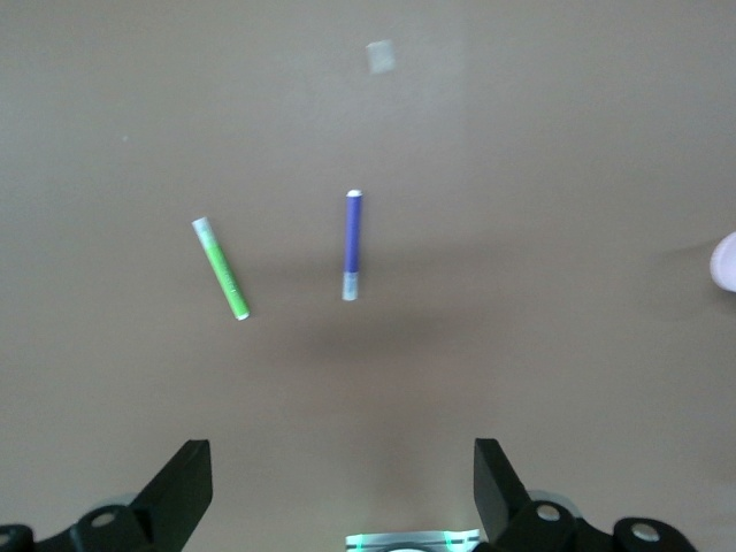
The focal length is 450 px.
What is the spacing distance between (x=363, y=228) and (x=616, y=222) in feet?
0.984

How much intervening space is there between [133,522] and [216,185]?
45.6 centimetres

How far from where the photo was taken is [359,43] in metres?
0.467

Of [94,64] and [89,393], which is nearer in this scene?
[94,64]

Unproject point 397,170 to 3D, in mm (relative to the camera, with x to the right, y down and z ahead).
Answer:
(29, -125, 507)

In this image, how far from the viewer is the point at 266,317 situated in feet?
1.834

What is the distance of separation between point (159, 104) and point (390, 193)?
0.894ft

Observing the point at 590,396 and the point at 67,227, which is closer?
the point at 67,227

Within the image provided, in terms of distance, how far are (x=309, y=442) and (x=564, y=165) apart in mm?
480

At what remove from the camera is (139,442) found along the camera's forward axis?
61.6 cm

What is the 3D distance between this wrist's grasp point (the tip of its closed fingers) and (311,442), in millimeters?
484

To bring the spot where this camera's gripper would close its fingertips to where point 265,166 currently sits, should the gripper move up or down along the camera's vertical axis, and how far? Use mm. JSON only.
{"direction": "up", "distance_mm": 192}

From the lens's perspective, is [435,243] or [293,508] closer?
[435,243]

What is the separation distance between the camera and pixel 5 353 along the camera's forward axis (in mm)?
574

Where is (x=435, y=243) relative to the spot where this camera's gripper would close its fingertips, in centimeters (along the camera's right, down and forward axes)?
(8.6, -10.7, 36.7)

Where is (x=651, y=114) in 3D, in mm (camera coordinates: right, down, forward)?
(310, -184, 488)

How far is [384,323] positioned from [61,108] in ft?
1.440

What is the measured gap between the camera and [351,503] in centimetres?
64.7

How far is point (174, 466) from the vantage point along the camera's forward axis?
0.131 m

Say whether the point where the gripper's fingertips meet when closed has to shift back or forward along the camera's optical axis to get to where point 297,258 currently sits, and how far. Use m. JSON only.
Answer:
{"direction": "forward", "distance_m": 0.372}

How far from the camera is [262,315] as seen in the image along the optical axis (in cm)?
55.8

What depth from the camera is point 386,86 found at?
0.480 m

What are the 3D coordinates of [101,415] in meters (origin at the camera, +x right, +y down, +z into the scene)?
(-0.368, 0.184, 0.602)

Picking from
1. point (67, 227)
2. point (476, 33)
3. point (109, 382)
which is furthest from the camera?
point (109, 382)

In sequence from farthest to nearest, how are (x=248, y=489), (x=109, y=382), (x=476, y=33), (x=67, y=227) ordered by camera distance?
(x=248, y=489) > (x=109, y=382) > (x=67, y=227) > (x=476, y=33)

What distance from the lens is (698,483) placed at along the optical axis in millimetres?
635

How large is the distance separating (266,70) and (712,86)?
0.483 meters
